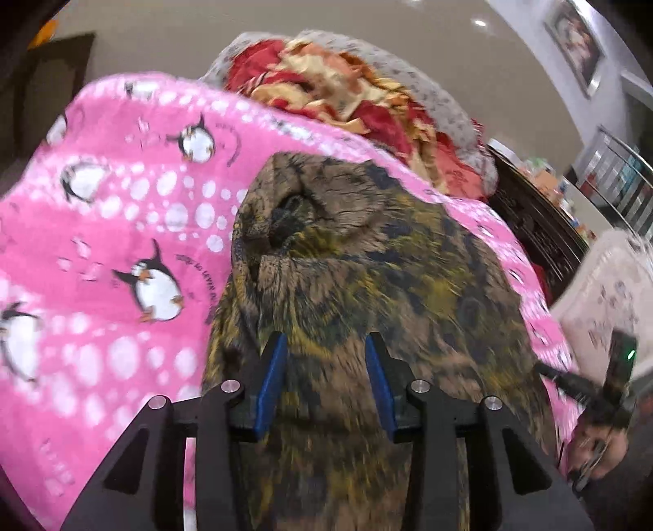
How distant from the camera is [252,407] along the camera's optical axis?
0.223 feet

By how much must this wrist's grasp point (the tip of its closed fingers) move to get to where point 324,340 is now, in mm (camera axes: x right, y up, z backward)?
(-1, -6, -21)

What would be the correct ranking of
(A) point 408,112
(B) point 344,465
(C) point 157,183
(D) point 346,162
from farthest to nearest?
1. (A) point 408,112
2. (D) point 346,162
3. (C) point 157,183
4. (B) point 344,465

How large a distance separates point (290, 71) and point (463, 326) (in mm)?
600

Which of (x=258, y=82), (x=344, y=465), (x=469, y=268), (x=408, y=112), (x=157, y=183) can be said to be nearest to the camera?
(x=344, y=465)

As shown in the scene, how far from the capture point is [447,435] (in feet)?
0.172

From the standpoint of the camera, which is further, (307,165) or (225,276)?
(307,165)

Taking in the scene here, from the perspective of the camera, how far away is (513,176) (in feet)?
3.345

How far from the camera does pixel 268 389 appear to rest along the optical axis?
7.8 centimetres

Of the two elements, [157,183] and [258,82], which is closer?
[157,183]

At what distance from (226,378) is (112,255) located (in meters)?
0.111

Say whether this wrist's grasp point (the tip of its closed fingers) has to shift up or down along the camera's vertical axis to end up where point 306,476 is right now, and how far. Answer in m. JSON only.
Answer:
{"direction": "down", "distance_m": 0.071}

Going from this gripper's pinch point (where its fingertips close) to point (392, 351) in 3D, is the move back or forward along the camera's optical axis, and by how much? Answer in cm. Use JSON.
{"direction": "forward", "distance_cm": 4.2}

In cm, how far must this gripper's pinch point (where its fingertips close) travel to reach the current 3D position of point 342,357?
2.6

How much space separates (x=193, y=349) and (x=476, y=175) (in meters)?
1.111

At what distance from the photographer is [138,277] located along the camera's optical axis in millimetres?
126

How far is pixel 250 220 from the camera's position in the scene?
165mm

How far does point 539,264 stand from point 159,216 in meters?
1.357

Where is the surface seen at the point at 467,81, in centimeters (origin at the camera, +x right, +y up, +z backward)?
(71.8, 98.1, -84.6)

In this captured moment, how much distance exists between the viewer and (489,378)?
8.05 inches

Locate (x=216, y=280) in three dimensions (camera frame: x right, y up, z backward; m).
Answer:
(-0.074, -0.005, -0.159)

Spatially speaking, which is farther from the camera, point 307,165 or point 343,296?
point 307,165

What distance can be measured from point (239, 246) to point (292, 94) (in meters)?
0.376

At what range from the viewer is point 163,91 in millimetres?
170

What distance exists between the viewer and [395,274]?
21.9cm

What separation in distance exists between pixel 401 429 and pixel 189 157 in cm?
23.0

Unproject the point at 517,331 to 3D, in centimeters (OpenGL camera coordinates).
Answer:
(27.6, -8.4, -27.9)
